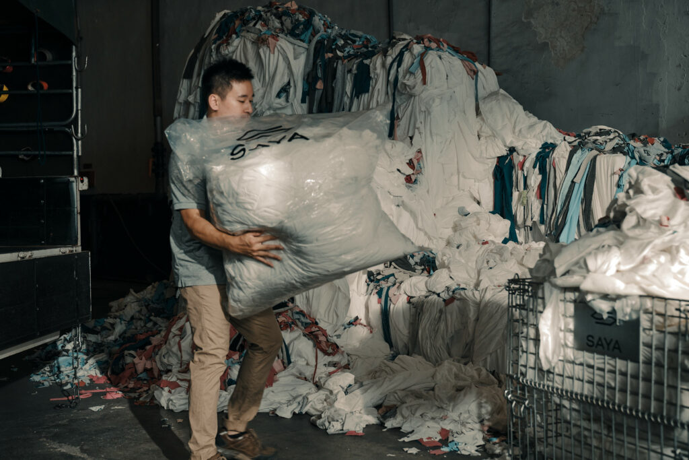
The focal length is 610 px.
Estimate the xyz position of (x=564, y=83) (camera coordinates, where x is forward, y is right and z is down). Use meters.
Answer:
(6.10, 2.19, -1.45)

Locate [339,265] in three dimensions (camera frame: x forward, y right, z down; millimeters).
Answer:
(2154, -18, 123)

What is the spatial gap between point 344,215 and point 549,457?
3.50 ft

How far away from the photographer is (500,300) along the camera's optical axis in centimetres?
348

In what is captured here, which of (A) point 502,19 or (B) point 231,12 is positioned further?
(A) point 502,19

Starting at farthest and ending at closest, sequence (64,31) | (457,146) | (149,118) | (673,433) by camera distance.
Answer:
1. (149,118)
2. (457,146)
3. (64,31)
4. (673,433)

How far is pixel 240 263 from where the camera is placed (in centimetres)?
215

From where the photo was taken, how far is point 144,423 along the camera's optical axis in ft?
9.96

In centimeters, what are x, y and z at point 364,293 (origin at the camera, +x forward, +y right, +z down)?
(425, 14, 44)

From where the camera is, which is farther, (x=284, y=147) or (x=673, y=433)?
(x=284, y=147)

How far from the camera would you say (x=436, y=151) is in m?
4.73

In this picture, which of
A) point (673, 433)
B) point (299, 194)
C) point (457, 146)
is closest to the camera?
point (673, 433)

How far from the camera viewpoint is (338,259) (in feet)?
7.02

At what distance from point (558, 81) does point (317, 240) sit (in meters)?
4.86

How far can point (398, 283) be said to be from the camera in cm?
416

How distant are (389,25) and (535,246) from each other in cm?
407

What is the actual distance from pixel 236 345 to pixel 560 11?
15.1 ft

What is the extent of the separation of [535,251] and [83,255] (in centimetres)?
274

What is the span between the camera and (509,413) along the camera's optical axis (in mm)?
1938

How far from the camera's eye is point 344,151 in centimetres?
214

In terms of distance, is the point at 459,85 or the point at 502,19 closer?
the point at 459,85

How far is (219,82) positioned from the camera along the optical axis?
2.29 m

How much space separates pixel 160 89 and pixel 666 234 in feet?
28.3
